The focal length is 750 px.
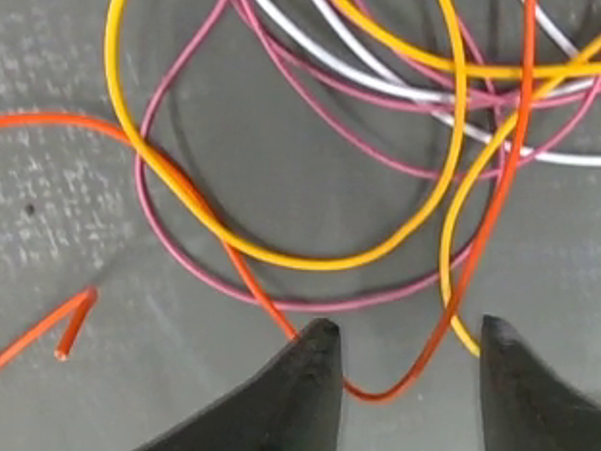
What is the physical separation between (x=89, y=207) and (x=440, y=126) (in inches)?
2.94

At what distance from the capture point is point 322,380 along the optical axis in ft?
0.405

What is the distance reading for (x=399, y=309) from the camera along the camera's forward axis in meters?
0.166

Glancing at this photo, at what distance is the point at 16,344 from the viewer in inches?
6.96

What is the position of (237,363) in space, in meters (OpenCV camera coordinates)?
(-0.014, 0.031, 0.174)

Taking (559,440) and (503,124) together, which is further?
(503,124)

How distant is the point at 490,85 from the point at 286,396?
0.243 feet

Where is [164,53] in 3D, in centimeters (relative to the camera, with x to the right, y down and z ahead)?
(-2.6, -3.3, 15.1)

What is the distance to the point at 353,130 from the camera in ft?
0.500

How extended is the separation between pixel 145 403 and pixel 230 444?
99mm

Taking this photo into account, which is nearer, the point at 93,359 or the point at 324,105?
the point at 324,105

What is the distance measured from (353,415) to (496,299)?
0.044 metres

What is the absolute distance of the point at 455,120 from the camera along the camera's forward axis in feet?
0.465

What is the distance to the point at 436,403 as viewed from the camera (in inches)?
6.82

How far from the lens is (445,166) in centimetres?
14.8

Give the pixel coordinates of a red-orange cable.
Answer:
(393, 392)

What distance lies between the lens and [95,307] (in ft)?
0.564
